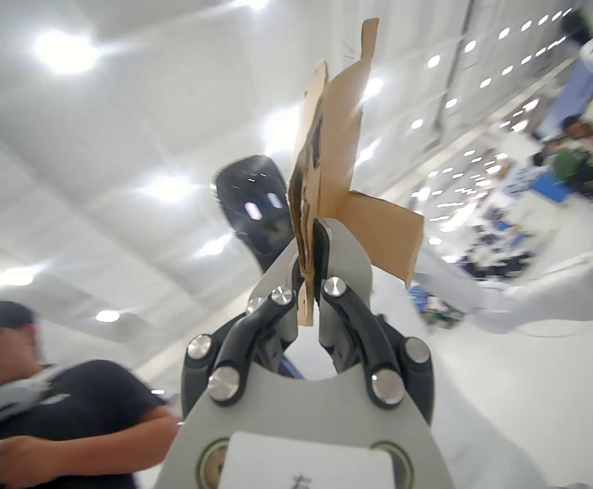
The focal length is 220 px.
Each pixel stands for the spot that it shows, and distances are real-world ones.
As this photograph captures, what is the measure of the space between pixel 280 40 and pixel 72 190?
3433 millimetres

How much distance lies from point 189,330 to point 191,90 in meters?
4.162

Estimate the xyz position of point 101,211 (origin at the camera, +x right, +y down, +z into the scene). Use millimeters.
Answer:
(-2705, -302, 2822)

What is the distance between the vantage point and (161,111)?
2.681m

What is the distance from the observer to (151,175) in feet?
9.579

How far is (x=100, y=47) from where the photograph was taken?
6.366ft

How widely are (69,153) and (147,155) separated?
2.679 feet

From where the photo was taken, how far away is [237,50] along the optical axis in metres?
2.848

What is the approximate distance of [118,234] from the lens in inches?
121.18

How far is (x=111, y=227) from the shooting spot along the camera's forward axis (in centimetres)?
297.8

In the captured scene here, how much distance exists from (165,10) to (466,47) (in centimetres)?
530.4

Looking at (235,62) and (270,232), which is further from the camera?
(235,62)

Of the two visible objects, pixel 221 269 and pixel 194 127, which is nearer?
pixel 194 127

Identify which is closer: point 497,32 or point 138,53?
point 138,53

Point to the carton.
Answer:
(334,153)

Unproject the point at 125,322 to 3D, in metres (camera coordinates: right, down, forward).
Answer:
(-3.160, 1.554, 3.749)

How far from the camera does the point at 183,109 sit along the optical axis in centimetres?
279.3

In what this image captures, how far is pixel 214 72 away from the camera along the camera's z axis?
110.57 inches
